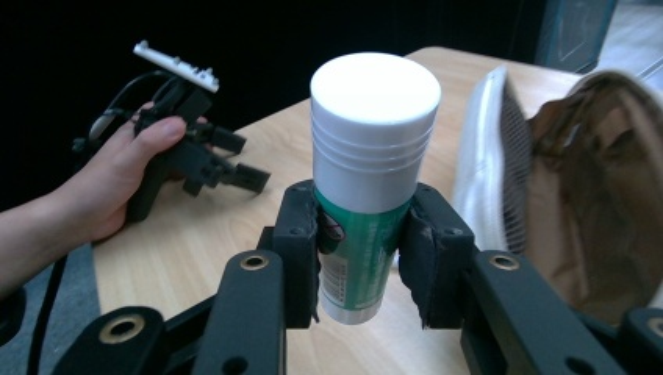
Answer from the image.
nearer item, the spot at pixel [307, 136] vs the spot at pixel [233, 278]:
The spot at pixel [233, 278]
lens-to-spot at pixel [135, 83] distance:
32.9cm
camera range to the spot at pixel [377, 69]:
7.5cm
distance to the spot at pixel [505, 222] minus distance to the green glue stick at pixel [368, 188]:
8.4cm
the spot at pixel [493, 241] → the green glue stick at pixel [368, 188] length:
10.6cm
the spot at pixel [512, 271] vs the spot at pixel [493, 241] closest:
The spot at pixel [512, 271]
line length the spot at pixel [307, 136] to the spot at pixel [135, 83]:
19.7cm
